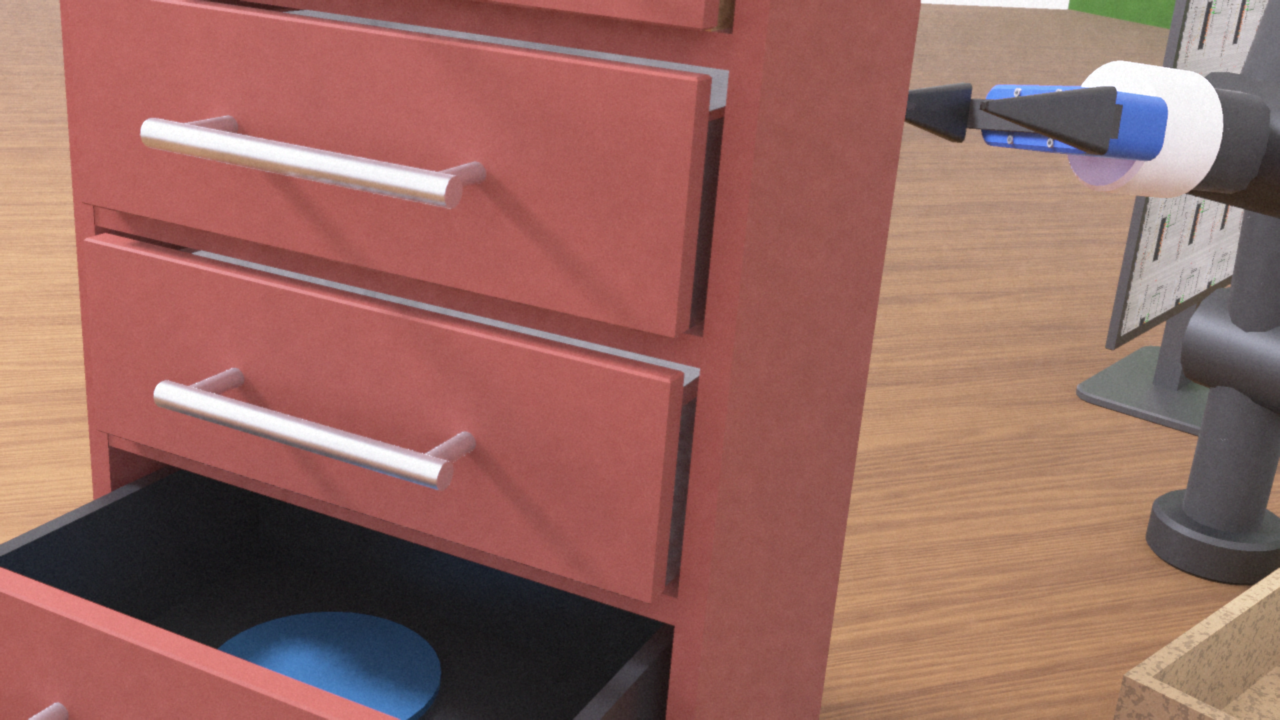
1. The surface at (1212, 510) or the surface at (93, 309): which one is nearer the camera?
The surface at (93, 309).
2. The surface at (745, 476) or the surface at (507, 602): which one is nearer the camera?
The surface at (745, 476).
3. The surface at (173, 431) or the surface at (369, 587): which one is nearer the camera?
The surface at (173, 431).
